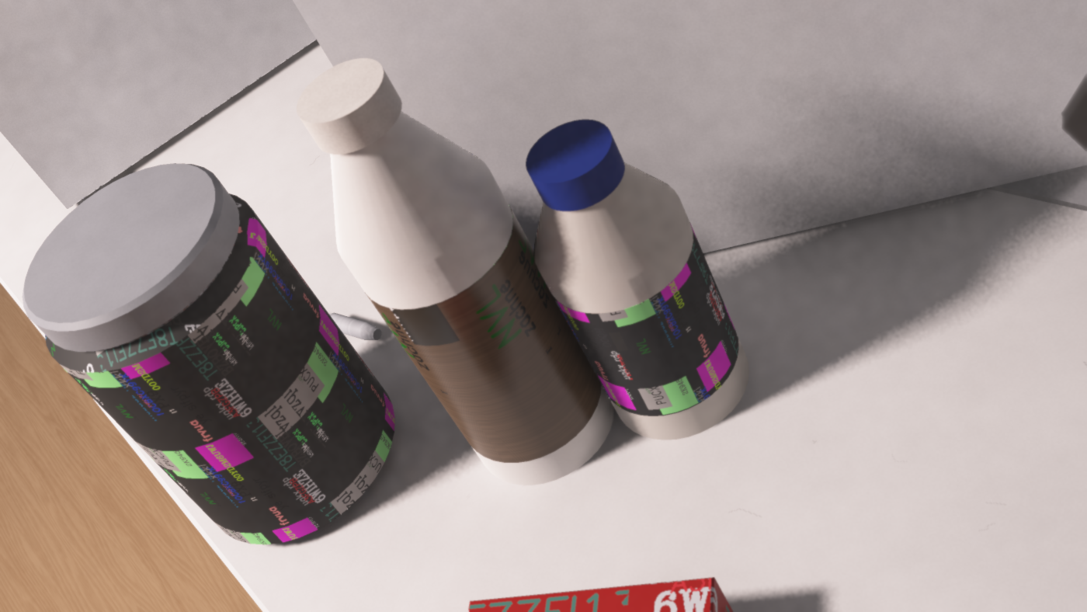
What depth would a depth sensor at the camera report for the jar at (x=211, y=352), in centimeters? Just the number. -> 45.8
Looking at this photo, is the surface at (x=501, y=175) or the bottle at (x=633, y=285) farther from where the picture was taken? -> surface at (x=501, y=175)
Find the depth of the plug at (x=356, y=328). [centimeters] Just the number. -> 59.5
Is the surface at (x=86, y=421) nearer than 100 cm to the camera or not? -> Nope.
Of the surface at (x=69, y=436) and the surface at (x=384, y=404), which has the smaller depth? -> surface at (x=384, y=404)
Report the depth value at the surface at (x=744, y=217). [centimeters] Just the number. -> 53.5
Find the depth of the surface at (x=295, y=29). [centimeters] Just the number. -> 78.5
